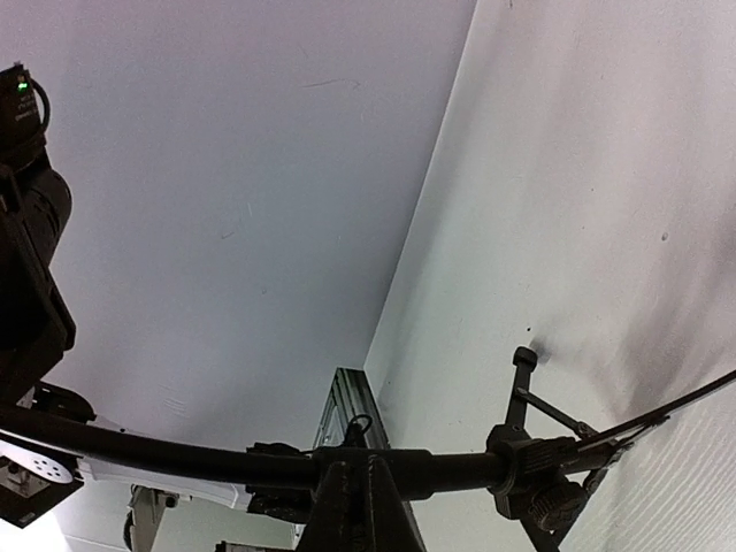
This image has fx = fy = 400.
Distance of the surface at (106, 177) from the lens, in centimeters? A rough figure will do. 42 centimeters.
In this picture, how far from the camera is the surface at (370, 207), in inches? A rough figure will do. 20 inches.
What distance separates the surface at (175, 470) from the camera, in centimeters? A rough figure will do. 10 centimeters.
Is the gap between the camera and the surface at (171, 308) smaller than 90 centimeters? Yes.
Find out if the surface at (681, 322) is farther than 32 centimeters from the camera No.
